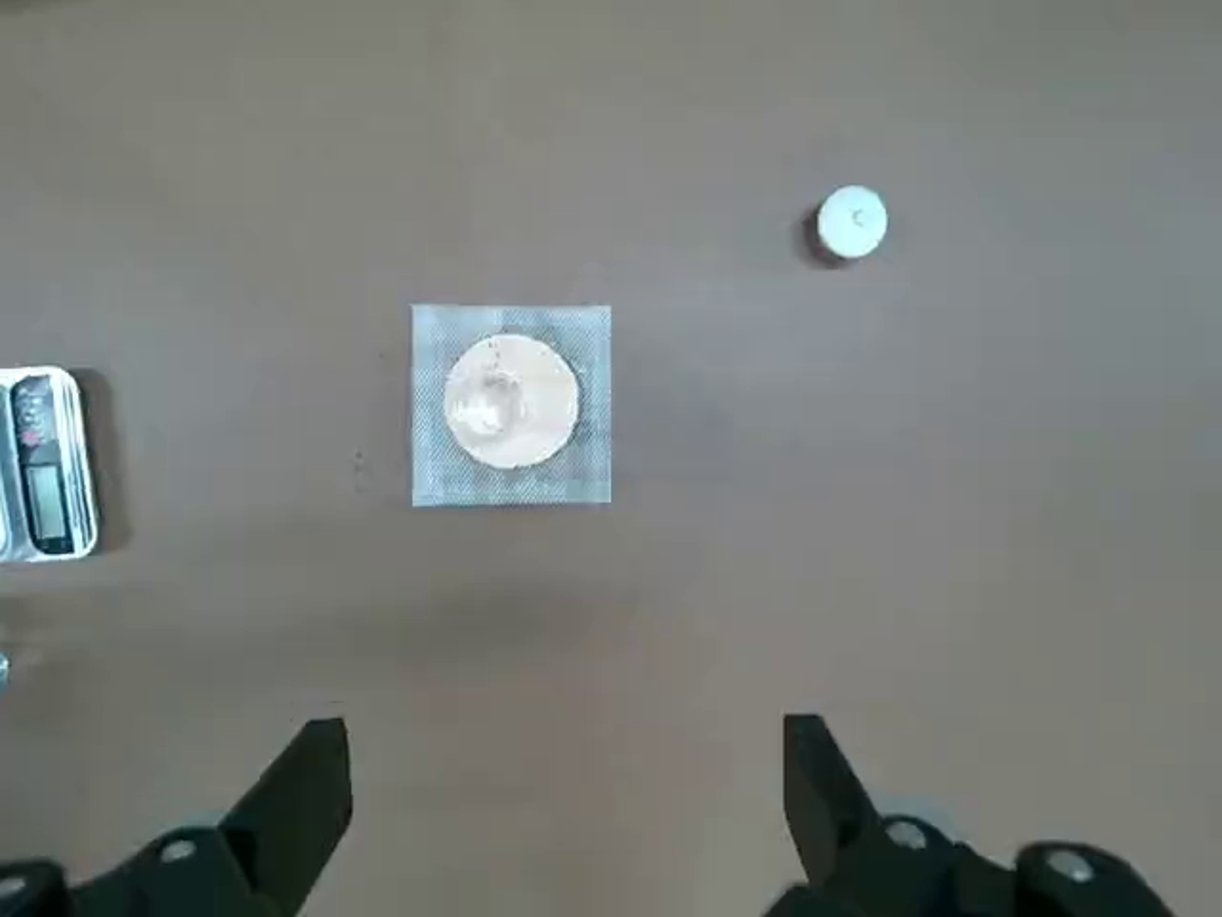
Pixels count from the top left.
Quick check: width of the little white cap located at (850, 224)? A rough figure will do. It measures about 5cm.
